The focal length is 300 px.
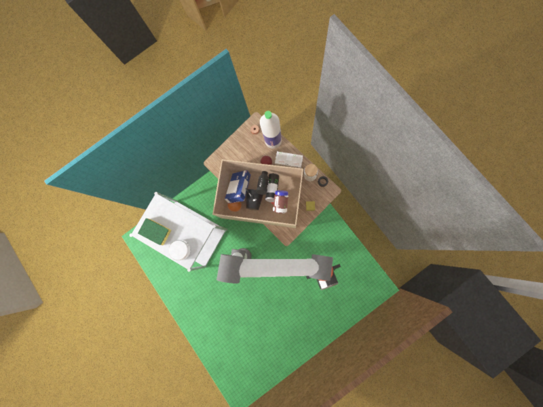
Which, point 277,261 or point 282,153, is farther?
point 282,153

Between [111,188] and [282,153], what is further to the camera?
[111,188]

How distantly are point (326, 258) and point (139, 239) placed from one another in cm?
85.0

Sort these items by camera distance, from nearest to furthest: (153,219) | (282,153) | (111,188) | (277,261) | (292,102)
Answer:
(277,261)
(153,219)
(282,153)
(111,188)
(292,102)

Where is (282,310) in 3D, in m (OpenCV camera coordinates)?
(0.054, 0.512, 1.432)

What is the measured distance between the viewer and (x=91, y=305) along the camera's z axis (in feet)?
7.833

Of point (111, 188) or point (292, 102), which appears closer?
point (111, 188)

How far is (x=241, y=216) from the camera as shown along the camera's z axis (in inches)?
59.50

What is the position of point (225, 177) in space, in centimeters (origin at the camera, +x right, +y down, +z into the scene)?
(-22.9, -12.9, 146.9)

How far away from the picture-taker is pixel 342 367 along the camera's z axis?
1096 millimetres

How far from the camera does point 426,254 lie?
2.247 m

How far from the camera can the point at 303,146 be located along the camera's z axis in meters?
2.444

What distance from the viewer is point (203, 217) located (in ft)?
4.957

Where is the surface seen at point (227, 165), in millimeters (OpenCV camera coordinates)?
(-214, -188, 1463)

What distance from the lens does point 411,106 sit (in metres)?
1.028

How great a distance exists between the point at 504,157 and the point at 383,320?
192.1cm

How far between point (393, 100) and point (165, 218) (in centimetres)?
103.0

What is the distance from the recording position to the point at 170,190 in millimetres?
2146

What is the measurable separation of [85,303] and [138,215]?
0.809m

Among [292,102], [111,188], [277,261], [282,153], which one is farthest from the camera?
[292,102]

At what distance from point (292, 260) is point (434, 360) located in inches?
76.99

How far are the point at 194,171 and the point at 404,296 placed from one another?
1535 millimetres

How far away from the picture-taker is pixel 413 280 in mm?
2170
